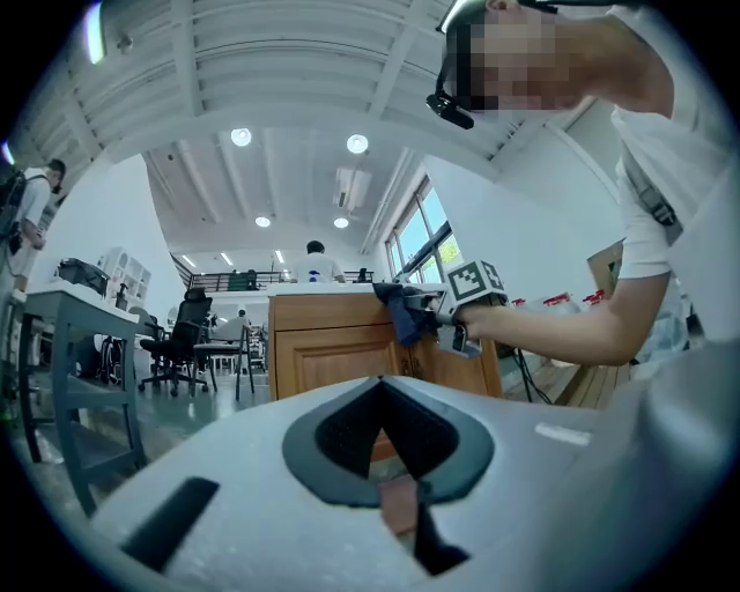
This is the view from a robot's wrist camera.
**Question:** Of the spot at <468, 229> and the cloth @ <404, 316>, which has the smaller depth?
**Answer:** The cloth @ <404, 316>

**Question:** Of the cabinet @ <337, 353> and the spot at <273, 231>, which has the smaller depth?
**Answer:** The cabinet @ <337, 353>

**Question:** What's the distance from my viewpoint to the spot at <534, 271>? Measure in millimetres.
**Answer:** 1763 millimetres

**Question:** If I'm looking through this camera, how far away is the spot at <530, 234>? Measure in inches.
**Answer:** 69.4 inches

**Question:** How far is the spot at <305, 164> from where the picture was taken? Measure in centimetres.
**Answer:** 469.0 centimetres

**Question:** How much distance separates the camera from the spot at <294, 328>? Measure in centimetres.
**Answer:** 31.7 centimetres

